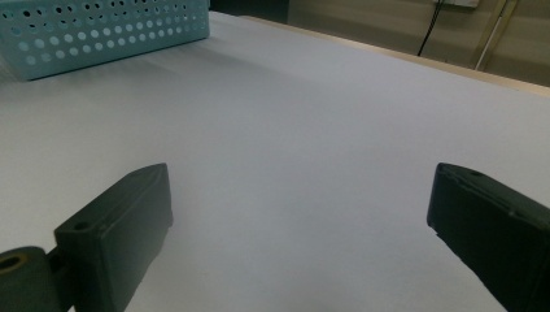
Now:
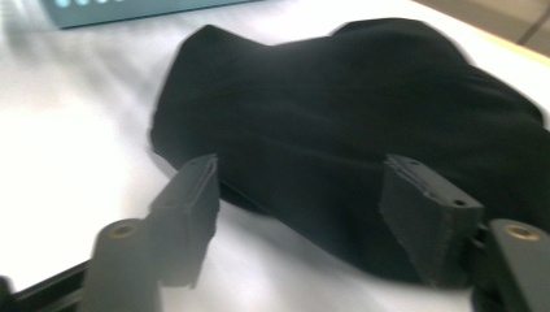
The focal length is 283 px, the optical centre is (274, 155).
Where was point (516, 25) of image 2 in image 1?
[413, 42]
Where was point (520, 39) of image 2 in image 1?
[419, 51]
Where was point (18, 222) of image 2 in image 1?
[23, 183]
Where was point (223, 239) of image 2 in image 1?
hidden
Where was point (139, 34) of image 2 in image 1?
[92, 76]
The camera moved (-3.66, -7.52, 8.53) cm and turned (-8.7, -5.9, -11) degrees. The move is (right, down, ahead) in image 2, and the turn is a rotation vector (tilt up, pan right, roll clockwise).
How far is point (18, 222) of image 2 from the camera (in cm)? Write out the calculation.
Same point in image 1: (23, 183)
Lens distortion: small
Without the rotation = (23, 183) rotated by (8.7, 5.9, 11) degrees = (72, 97)
Disparity in y = 97 − 222 = -125 px
Pixels from centre = 97 − 155 = -58 px
Depth = (focal length × move down − pixels from centre × move ahead) / disparity = (283 × (-7.52) − (-58) × 8.53) / (-125) = (-2128.16 − (-494.74)) / (-125) = -1633.42 / (-125) = 13.1 cm
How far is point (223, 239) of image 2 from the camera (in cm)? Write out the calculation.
Same point in image 1: hidden, so can't triangulate
Depth by eye ≈ 13.4 cm
